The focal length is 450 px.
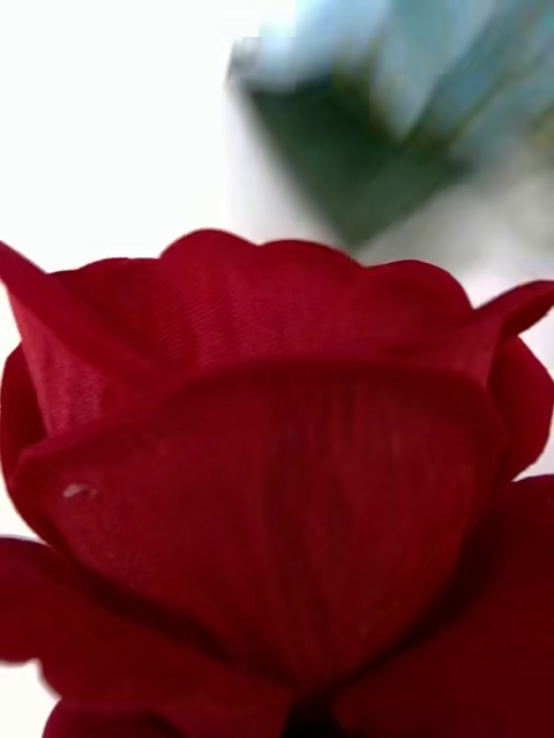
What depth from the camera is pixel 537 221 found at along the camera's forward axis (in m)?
0.171

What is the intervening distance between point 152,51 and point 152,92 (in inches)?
0.59

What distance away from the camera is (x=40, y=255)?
16.0 cm

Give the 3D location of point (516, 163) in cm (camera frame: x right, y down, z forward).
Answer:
(9.2, -7.8, 17.0)

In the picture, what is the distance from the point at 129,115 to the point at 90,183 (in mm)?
28

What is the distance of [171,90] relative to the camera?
0.531 feet

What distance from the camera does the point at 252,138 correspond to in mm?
164

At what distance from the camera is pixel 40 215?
160 mm

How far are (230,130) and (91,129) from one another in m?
0.049

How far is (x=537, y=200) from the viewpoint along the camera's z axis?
17.1 centimetres

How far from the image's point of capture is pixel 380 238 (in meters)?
0.167

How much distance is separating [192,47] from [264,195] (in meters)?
0.059

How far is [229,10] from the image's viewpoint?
6.41 inches

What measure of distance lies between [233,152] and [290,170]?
2.2cm

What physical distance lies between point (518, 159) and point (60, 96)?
17.0cm

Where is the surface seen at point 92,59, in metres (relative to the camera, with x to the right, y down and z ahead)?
(-0.065, -0.111, 0.160)

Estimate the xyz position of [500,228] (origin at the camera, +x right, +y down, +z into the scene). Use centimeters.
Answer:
(8.5, -5.3, 17.0)

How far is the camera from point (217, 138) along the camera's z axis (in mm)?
163
